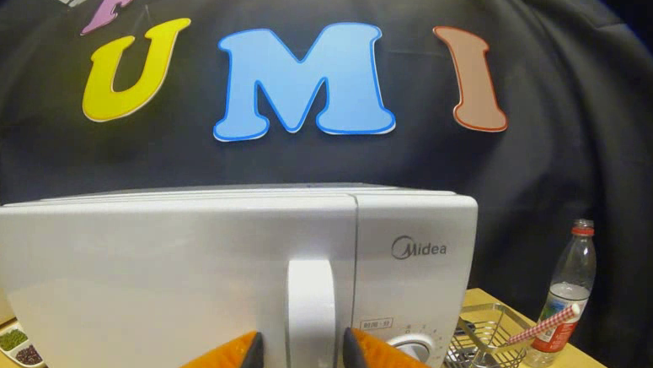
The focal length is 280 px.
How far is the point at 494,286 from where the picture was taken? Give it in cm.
Roughly 46.4cm.

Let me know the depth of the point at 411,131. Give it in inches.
Roughly 18.9in.

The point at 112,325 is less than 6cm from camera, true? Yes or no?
No.

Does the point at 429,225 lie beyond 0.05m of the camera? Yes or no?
Yes.

